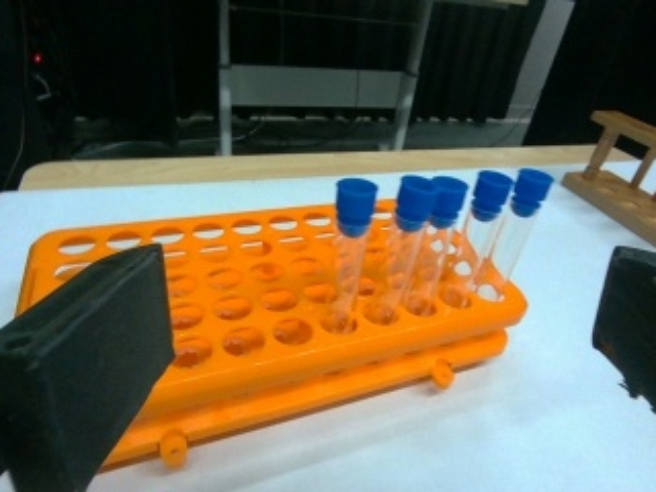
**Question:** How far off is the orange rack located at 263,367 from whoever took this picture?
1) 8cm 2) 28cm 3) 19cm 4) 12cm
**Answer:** 3) 19cm

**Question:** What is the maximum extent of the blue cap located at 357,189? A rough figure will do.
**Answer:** 2cm

